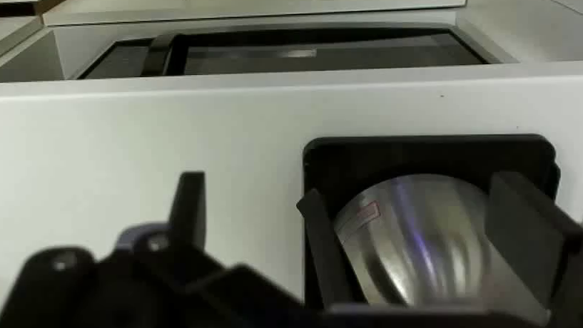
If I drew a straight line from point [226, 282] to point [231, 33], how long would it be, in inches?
Approx. 28.9 in

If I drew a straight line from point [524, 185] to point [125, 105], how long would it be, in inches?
Approx. 14.6 in

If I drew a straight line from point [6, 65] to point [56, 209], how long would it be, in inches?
Approx. 11.7 in

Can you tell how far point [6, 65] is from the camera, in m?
Approx. 0.677 m

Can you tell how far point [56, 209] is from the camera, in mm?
Approx. 501 mm

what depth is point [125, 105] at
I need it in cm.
Approx. 45.0 cm

